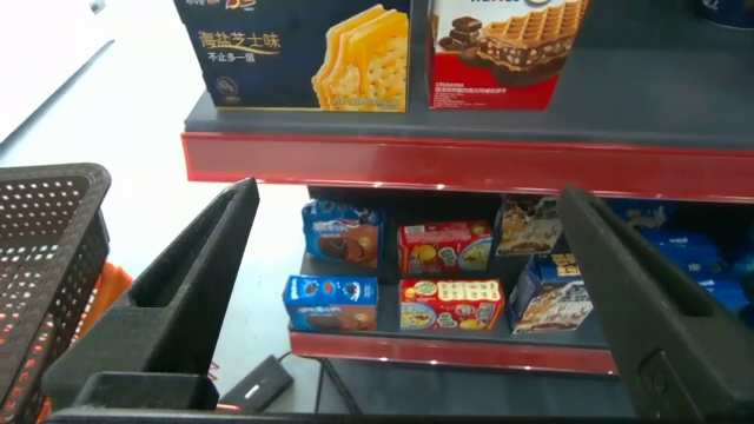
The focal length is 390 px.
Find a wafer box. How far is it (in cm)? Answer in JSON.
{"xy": [501, 41], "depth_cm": 26.0}
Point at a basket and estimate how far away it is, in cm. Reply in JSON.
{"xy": [40, 316], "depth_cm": 26.1}
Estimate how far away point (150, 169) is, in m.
1.571
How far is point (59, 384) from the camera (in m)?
0.064
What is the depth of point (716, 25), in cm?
38.6
